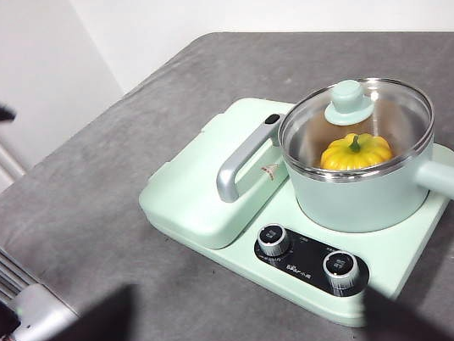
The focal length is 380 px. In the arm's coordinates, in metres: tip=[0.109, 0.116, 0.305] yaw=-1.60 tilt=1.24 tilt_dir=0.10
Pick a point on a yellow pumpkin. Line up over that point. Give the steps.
Yellow pumpkin: pixel (357, 152)
Where the gripper would land: below the picture
Offset right in the picture ≈ 0.070 m
Offset up in the picture ≈ 0.286 m
Picture right, in the arm's axes = (cos(yaw), sin(yaw)) = (cos(-1.60), sin(-1.60)) = (-0.029, -1.000)
Picture up, in the arm's axes = (-sin(yaw), cos(yaw)) = (1.000, -0.029)
Move = offset right × picture right + offset up × picture up = 0.070 × (-0.029, -1.000) + 0.286 × (1.000, -0.029) = (0.284, -0.078) m
Goal = tip + move = (0.109, 0.116) + (0.284, -0.078) = (0.393, 0.038) m
Distance to move = √(0.284² + (-0.078)²) = 0.295 m
Lined up to begin with (within 0.02 m)? 0.295 ≥ 0.02, so no
